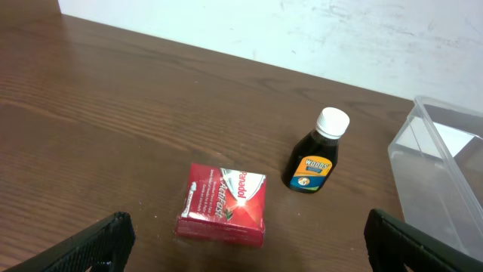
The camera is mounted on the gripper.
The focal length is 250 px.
Q1. Is the red box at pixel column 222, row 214 left or right of the robot hand?
A1. Left.

Q2. How far past the fingertips, in the pointing direction, is the white cap at pixel column 333, row 121?
A2. 161 millimeters.

Q3. Side offset from my fingertips to the white cap at pixel column 333, row 121?
A3. Right 92 millimeters.

